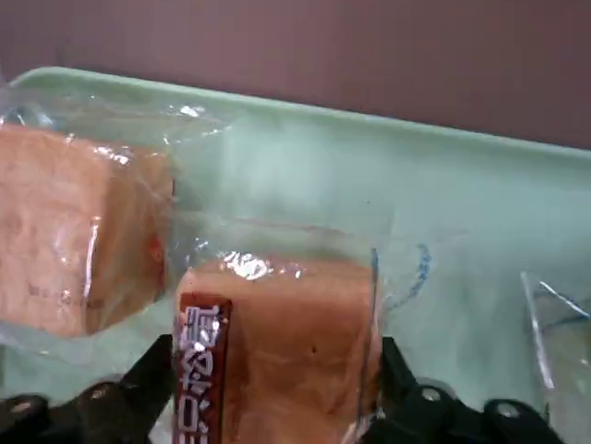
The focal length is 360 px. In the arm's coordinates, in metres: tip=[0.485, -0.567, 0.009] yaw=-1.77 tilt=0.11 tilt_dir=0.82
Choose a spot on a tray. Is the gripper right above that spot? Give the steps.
Tray: pixel (508, 199)
Spot straight below the gripper: (278, 343)
Error right in the image ≈ 0.096 m
Error up in the image ≈ 0.062 m
Image right, in the arm's axes = (cos(yaw), sin(yaw)) = (cos(-1.77), sin(-1.77)) = (-0.198, -0.980)
Image up, in the arm's axes = (-sin(yaw), cos(yaw)) = (0.980, -0.198)
Move = error right × image right + error up × image up = 0.096 × (-0.198, -0.980) + 0.062 × (0.980, -0.198) = (0.042, -0.106) m
Target = tip + move = (0.485, -0.567) + (0.042, -0.106) = (0.527, -0.673) m
Length of the move = √(0.042² + (-0.106)²) = 0.114 m
Lined up (within 0.02 m)? 0.114 ≥ 0.02, so no
